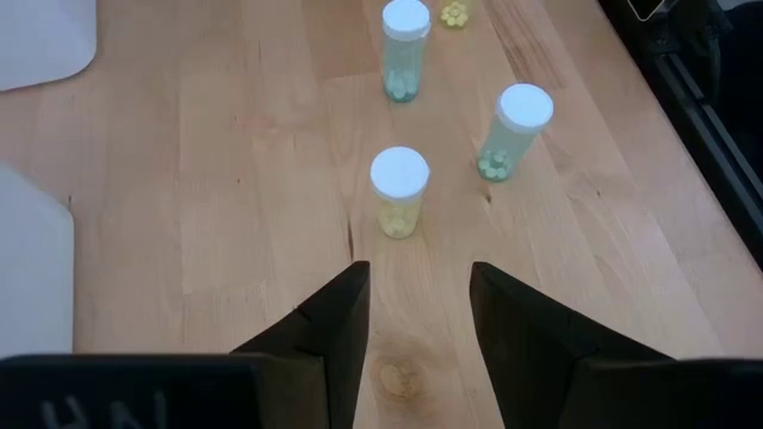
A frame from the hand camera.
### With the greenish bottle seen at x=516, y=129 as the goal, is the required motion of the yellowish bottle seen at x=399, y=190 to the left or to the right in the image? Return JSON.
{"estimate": "right"}

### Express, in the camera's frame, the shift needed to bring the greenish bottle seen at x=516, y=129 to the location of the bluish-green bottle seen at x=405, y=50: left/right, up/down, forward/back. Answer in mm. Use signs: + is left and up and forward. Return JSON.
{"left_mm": 55, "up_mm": 56, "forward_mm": 36}

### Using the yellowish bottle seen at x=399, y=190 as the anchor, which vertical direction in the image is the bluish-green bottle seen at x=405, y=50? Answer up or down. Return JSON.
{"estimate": "up"}

